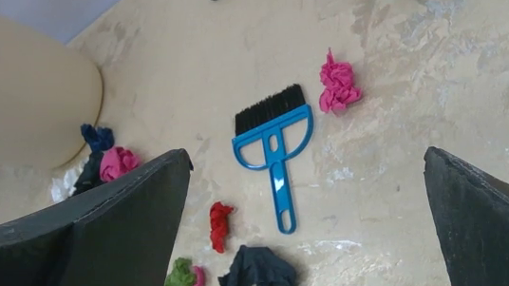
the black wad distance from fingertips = 11.2 inches.
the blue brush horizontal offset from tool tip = 1.3 inches left.
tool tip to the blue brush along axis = 7.9 inches.
